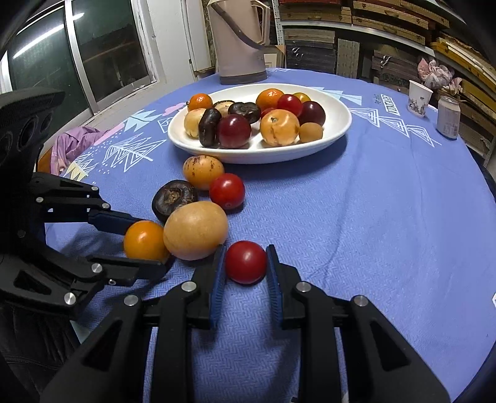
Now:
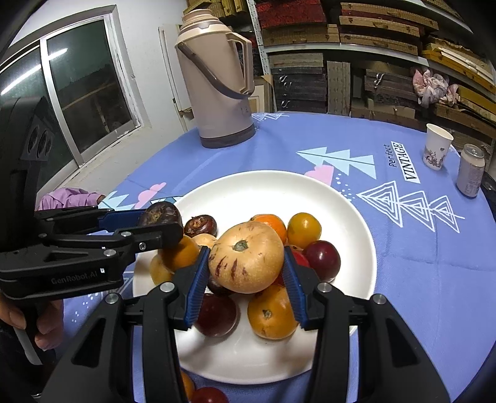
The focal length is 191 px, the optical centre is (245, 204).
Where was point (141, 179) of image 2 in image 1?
[166, 102]
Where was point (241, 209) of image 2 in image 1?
hidden
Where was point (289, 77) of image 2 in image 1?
[301, 49]
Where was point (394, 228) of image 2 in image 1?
[372, 126]
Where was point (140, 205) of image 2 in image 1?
[167, 113]
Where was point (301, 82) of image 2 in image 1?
[312, 54]
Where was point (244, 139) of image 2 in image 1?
[257, 80]
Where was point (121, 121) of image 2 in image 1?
[136, 77]
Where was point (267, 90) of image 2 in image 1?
[280, 58]
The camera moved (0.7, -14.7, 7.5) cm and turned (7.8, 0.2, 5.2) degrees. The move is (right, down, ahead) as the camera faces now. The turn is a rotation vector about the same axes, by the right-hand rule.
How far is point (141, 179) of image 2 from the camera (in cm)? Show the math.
In image 1: (166, 102)
Lens distortion: too large to triangulate
Depth ~ 42.4 cm
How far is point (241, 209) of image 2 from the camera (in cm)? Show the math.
In image 1: hidden, so can't triangulate
Depth ~ 26.4 cm
